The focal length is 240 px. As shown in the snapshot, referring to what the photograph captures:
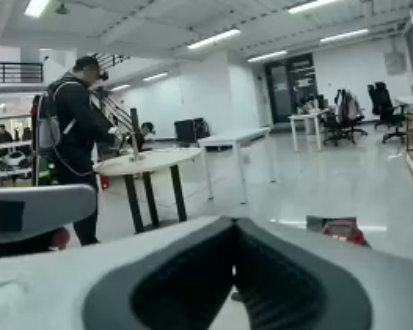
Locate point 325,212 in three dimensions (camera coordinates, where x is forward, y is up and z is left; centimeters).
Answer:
(209.0, -48.5, -108.6)

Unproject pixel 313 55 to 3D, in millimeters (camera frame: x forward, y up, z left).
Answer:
(4885, 2538, -2561)

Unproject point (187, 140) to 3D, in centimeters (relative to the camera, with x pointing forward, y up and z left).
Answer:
(560.3, 55.9, 44.7)

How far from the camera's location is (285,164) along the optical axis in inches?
158.49

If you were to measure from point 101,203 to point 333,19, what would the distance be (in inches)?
232.61

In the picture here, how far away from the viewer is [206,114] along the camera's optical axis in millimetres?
5309

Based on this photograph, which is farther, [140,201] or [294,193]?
[140,201]

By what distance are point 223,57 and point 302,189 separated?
11.046ft

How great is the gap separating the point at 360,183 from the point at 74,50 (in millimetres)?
5155

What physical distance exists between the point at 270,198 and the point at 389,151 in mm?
2376

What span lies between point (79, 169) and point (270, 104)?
4.873 metres

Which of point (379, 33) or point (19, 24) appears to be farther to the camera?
point (379, 33)

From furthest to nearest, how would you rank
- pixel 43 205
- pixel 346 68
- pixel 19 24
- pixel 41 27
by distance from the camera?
1. pixel 346 68
2. pixel 41 27
3. pixel 19 24
4. pixel 43 205

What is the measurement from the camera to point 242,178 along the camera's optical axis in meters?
2.681

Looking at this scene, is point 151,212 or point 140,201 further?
point 140,201

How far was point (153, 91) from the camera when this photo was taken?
18.528 ft

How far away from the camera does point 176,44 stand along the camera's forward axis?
4.963m

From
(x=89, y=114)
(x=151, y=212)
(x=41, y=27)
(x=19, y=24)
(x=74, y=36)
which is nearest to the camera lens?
(x=89, y=114)

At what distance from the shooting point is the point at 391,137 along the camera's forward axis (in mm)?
4081

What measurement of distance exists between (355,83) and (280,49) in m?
2.030

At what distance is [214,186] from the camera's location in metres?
3.561

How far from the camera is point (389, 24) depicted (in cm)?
386.2

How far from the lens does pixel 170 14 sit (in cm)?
360.3
